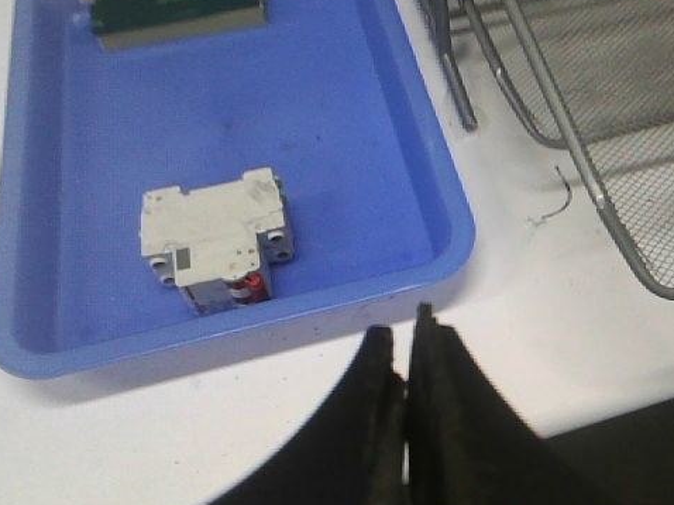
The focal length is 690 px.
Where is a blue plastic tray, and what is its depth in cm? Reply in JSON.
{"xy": [315, 95], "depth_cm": 47.8}
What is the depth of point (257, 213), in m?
0.379
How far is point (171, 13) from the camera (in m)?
0.495
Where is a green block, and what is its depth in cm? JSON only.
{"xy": [148, 3], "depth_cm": 48.6}
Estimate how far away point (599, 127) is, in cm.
45.4
